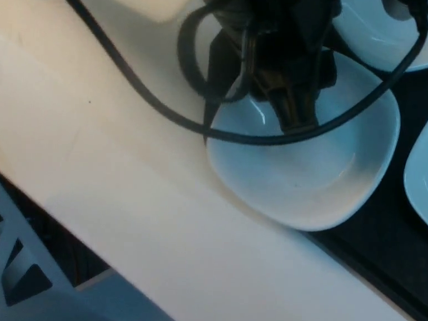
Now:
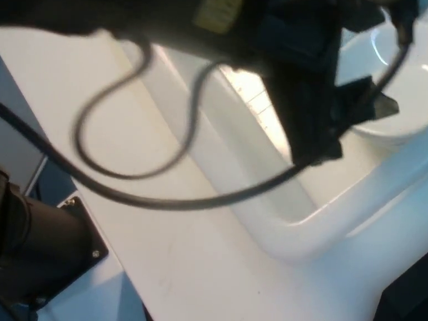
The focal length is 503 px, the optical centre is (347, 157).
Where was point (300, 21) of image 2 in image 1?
moved
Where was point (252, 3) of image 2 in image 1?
moved
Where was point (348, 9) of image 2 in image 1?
moved
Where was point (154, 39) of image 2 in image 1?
moved
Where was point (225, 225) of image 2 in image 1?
[40, 47]
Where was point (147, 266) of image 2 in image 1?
out of view
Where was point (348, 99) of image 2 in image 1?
moved
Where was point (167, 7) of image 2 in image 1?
moved
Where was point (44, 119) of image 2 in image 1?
out of view
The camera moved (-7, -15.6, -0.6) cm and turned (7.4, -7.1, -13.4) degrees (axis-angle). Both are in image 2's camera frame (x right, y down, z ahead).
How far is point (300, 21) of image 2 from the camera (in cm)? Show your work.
Match in image 1: it moved, so can't triangulate
Depth by eye ≈ 25.2 cm
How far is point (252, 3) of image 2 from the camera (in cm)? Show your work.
Match in image 1: it moved, so can't triangulate
Depth by eye ≈ 23.2 cm
